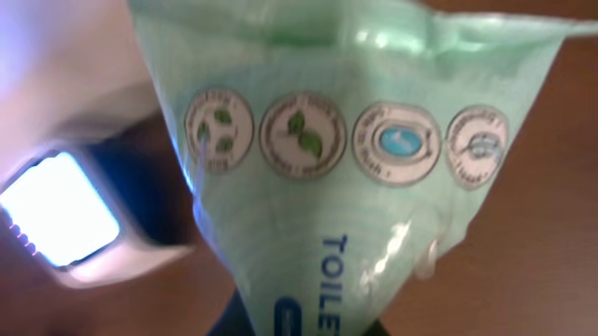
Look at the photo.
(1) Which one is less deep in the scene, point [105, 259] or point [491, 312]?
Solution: point [491, 312]
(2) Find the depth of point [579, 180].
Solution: 0.165 m
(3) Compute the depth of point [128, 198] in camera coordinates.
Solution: 0.238 m
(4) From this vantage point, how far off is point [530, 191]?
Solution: 0.174 m
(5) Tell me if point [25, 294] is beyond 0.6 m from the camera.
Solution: no
